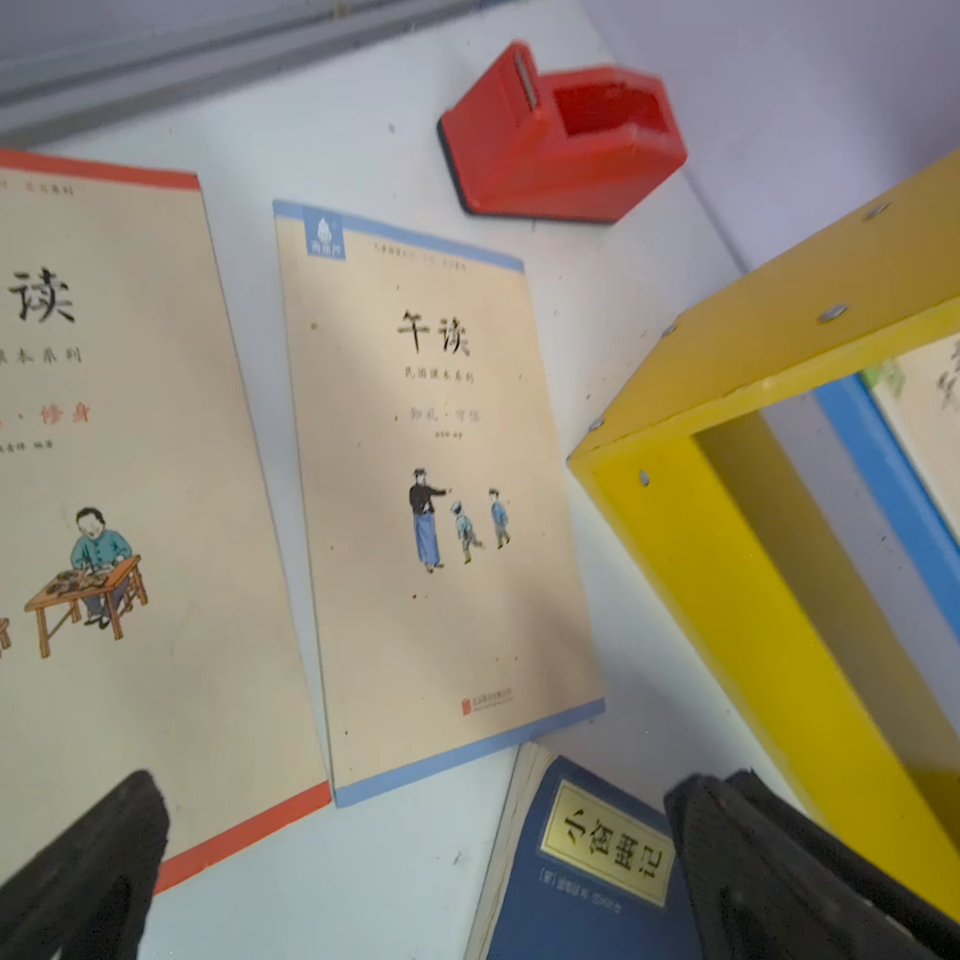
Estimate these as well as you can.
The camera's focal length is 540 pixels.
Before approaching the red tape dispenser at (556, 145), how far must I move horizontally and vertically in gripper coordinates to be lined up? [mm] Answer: right: 74 millimeters, up: 114 millimeters
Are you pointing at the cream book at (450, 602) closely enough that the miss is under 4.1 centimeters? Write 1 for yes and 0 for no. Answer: 0
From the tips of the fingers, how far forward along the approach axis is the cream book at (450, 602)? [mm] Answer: 154 millimeters
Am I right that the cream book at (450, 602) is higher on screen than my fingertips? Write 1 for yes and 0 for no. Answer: 1
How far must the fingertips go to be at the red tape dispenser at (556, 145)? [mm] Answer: 322 millimeters
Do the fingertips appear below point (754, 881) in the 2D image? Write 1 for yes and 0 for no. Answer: 0
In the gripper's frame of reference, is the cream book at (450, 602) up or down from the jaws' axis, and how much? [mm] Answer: down: 79 millimeters
